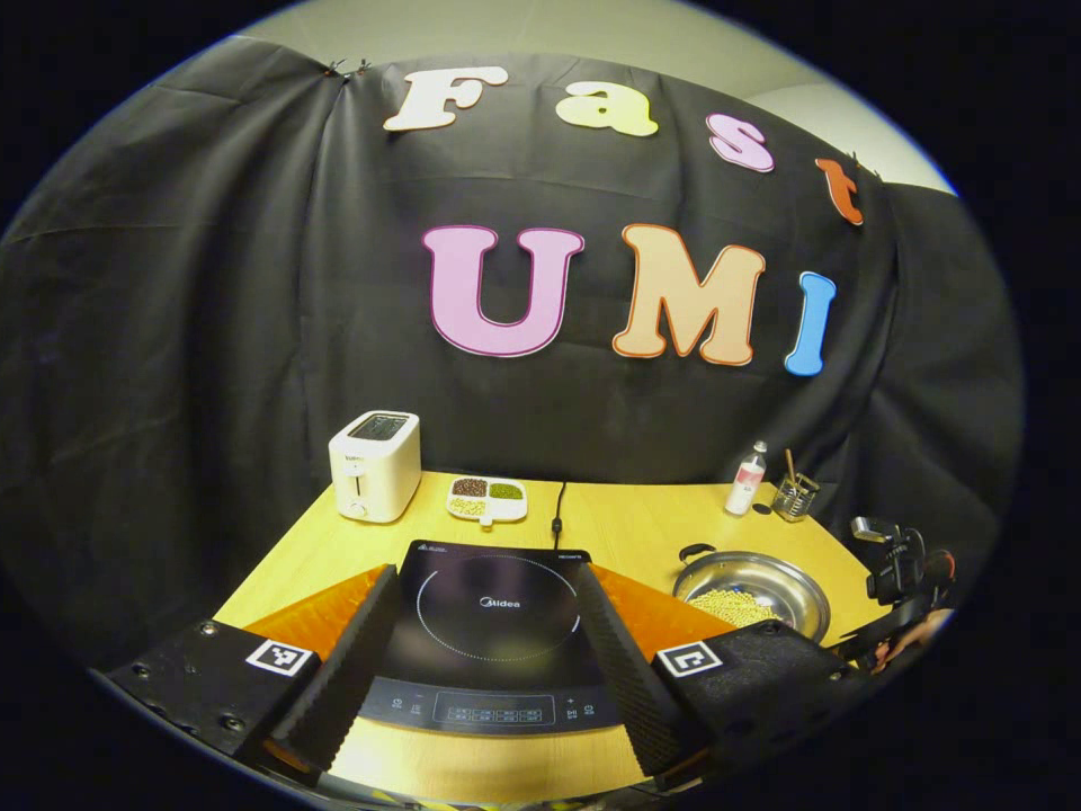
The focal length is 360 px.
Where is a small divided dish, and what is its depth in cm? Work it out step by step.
Pixel: (487, 499)
Edges: (446, 501), (527, 501)
Size in pixels = 527 - 446 = 81 px
Physical size: about 15.6 cm
Distance = focal length * physical size / size in pixels = 360 * 15.6 / 81 = 69.3 cm
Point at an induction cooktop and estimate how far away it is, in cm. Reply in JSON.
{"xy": [487, 671], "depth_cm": 27.0}
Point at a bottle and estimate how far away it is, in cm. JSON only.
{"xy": [752, 469], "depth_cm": 58.1}
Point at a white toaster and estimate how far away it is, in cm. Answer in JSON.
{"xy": [377, 443], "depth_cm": 56.4}
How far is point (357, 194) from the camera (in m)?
0.594
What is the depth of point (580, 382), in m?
0.699
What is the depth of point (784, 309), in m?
0.586
